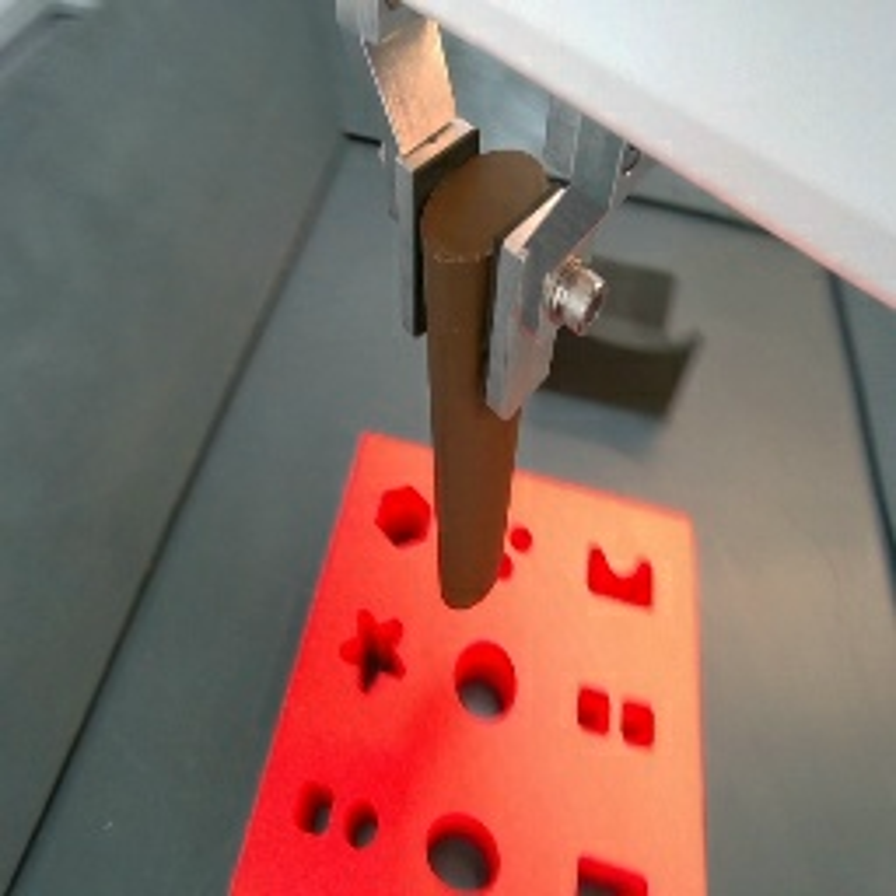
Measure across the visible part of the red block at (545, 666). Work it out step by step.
True span ≈ 23.4 cm
Opposite edges: (295, 666), (698, 666)
Apparent span = 698 − 295 = 403 px
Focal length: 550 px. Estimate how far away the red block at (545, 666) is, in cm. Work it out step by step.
Depth = focal length × true span / apparent span = 550 × 23.4 / 403 = 31.9 cm
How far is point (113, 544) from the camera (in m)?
0.368
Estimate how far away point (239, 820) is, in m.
0.321
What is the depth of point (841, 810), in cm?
33.3
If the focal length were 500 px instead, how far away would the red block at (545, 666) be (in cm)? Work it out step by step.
Depth = focal length × true span / apparent span = 500 × 23.4 / 403 = 29.0 cm
